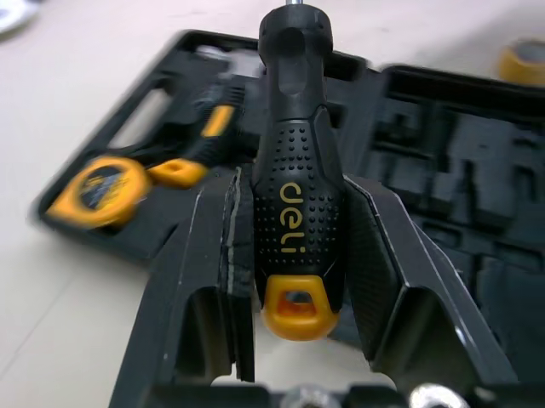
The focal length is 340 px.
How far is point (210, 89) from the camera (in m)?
0.26
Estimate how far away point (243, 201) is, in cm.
7.4
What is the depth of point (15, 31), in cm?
41.6
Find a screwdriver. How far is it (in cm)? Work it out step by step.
Position in the image: (298, 182)
Edge pixels: (254, 172), (341, 169)
Size in pixels = sqrt((341 - 254)^2 + (172 - 169)^2) = 87 px
True size ≈ 2.1 cm
Distance from the camera = focal length * true size / size in pixels = 340 * 2.1 / 87 = 8.2 cm
